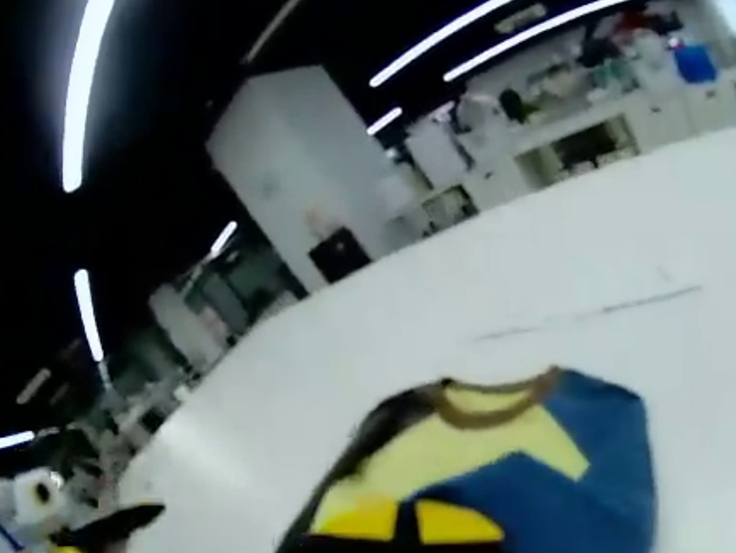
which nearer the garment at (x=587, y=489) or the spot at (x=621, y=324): The garment at (x=587, y=489).
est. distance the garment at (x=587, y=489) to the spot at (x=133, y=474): 1441 millimeters.
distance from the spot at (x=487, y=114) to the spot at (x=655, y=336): 4404 millimeters.
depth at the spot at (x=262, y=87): 2671 millimeters.
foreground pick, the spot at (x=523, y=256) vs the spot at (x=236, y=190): The spot at (x=523, y=256).
